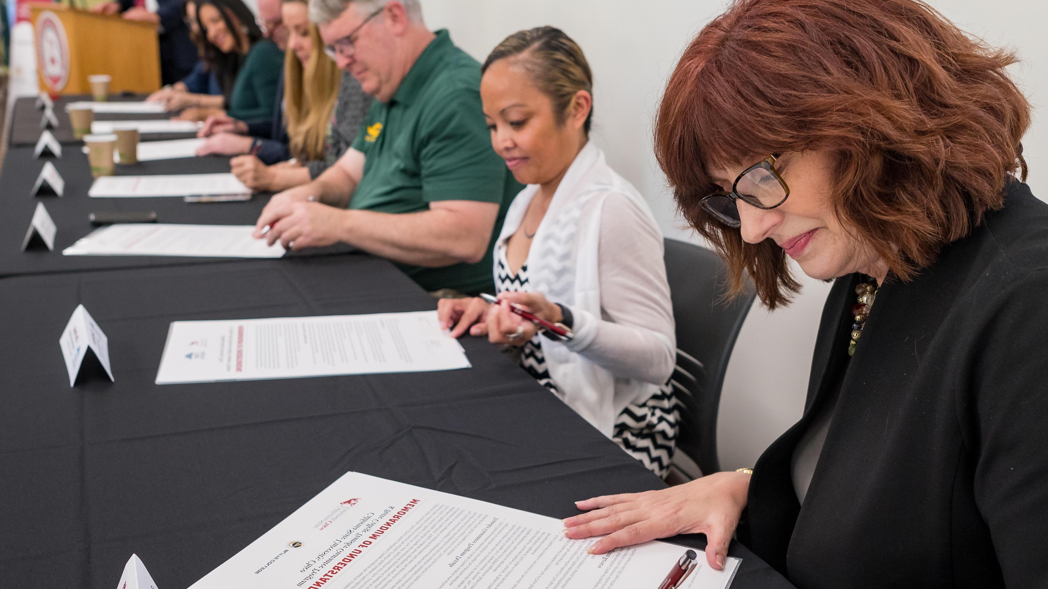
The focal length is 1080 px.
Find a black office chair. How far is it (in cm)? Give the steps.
Position in the image: (702, 342)
Endpoints: (702, 249), (705, 473)
Apparent size = sqrt((705 - 702)^2 + (473 - 249)^2) = 224 px
True size ≈ 32.3 cm
Distance = focal length * true size / apparent size = 1080 * 32.3 / 224 = 155.7 cm
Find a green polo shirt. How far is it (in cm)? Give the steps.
Position in the image: (434, 154)
Endpoints: (437, 32), (453, 288)
Apparent size = sqrt((453 - 437)^2 + (288 - 32)^2) = 256 px
True size ≈ 46.0 cm
Distance = focal length * true size / apparent size = 1080 * 46.0 / 256 = 194.1 cm
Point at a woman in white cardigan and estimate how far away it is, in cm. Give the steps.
Position in the image: (575, 255)
Endpoints: (516, 34), (656, 473)
Apparent size = sqrt((656 - 516)^2 + (473 - 34)^2) = 461 px
True size ≈ 64.5 cm
Distance = focal length * true size / apparent size = 1080 * 64.5 / 461 = 151.1 cm
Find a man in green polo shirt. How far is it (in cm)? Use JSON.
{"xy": [401, 141], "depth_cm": 197.3}
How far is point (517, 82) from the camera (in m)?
1.50
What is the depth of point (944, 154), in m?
0.83
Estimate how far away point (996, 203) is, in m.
0.84
